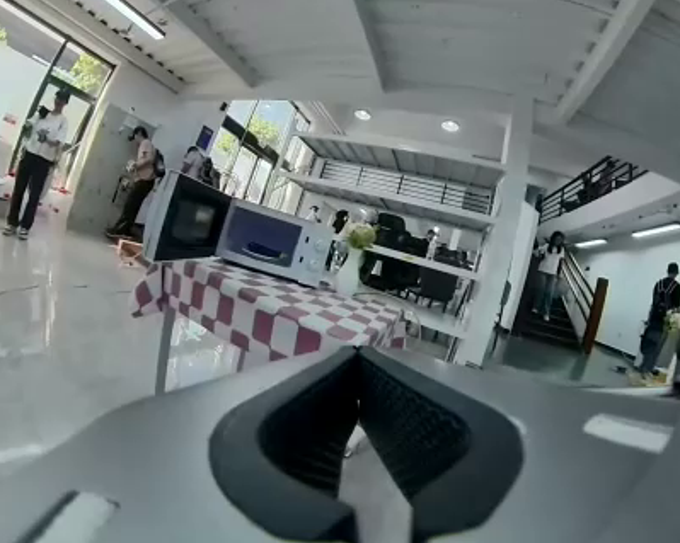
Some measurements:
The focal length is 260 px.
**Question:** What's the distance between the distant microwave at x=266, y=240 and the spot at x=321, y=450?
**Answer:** ~974 mm

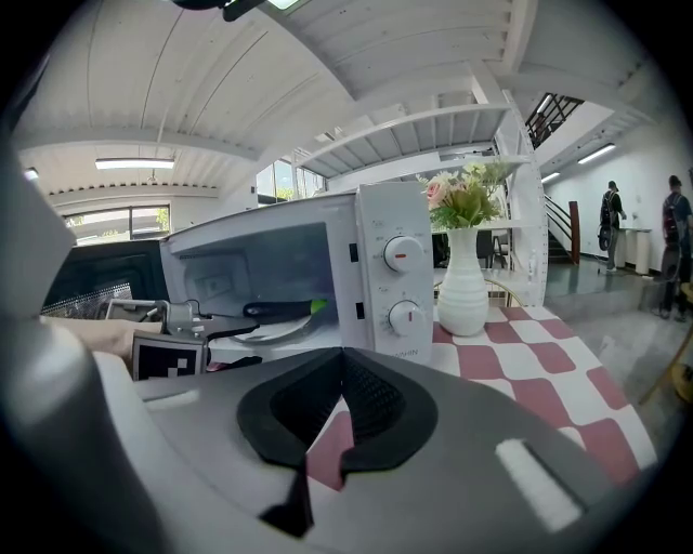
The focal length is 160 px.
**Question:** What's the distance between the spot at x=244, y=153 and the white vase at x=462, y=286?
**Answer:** ~3357 mm

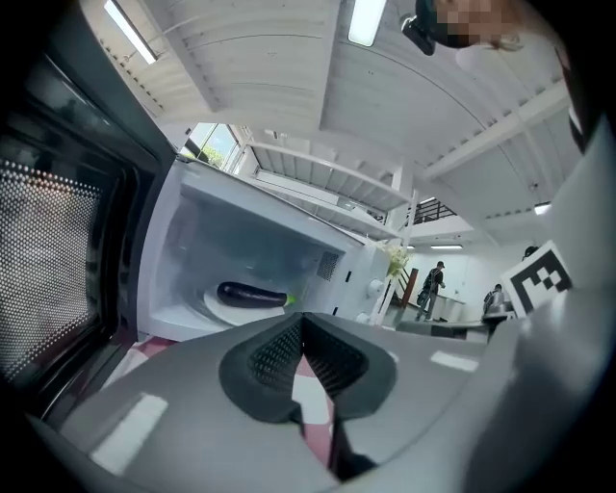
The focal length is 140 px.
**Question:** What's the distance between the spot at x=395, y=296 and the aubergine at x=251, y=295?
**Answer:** ~5079 mm

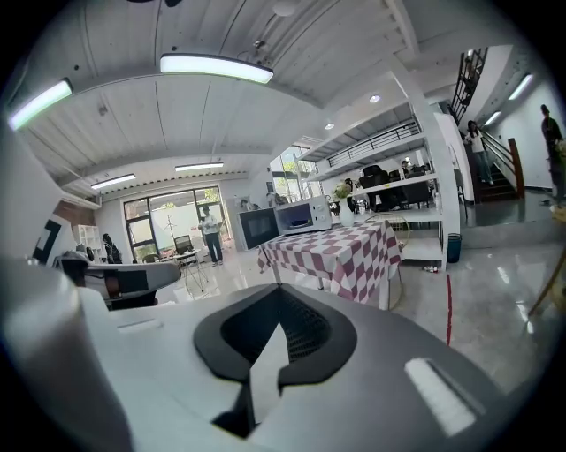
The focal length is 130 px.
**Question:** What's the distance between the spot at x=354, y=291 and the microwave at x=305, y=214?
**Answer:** ~640 mm

